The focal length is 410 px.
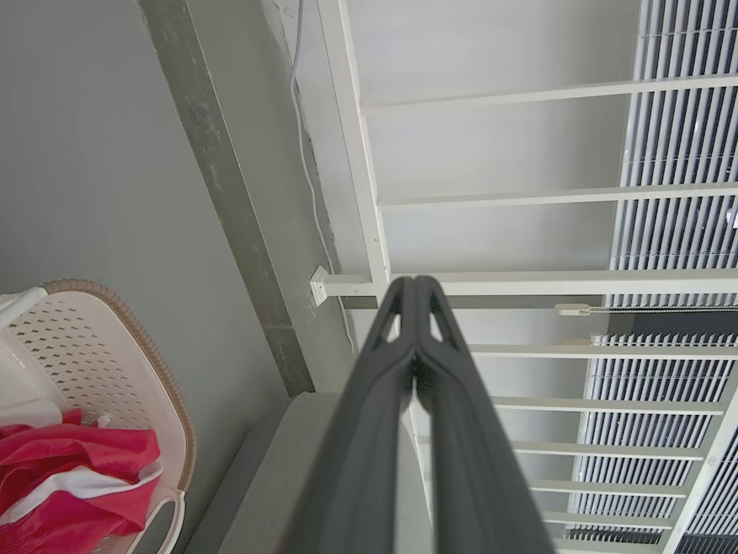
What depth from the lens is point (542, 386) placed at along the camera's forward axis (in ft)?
3.69

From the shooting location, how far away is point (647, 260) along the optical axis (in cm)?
81.0

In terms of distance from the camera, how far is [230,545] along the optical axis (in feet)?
1.94

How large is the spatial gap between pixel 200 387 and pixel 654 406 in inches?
40.03

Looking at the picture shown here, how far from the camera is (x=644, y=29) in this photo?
0.61m

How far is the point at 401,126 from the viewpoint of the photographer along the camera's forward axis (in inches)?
36.91

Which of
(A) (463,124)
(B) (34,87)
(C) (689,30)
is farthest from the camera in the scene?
(A) (463,124)

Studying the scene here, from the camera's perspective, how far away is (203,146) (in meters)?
0.69

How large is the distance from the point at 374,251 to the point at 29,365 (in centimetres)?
59.4

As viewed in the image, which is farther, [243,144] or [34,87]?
[243,144]

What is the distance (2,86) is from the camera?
425 millimetres

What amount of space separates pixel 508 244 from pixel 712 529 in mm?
1184

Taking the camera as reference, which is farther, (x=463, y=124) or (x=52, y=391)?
(x=463, y=124)

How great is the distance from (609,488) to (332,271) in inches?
38.48

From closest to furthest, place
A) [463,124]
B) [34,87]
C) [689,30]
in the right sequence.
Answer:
1. [34,87]
2. [689,30]
3. [463,124]

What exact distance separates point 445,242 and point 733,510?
123.1cm

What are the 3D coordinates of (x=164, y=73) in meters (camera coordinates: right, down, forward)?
(-0.311, -0.311, 0.635)

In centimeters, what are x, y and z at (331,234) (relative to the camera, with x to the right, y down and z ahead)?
(-9.8, -11.4, 111.7)

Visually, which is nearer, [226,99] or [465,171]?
[226,99]

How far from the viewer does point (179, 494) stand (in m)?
0.47

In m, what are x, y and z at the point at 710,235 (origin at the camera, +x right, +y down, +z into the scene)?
(0.674, -0.081, 0.751)

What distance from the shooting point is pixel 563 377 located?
109.2 centimetres

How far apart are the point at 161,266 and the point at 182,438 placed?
0.27 meters
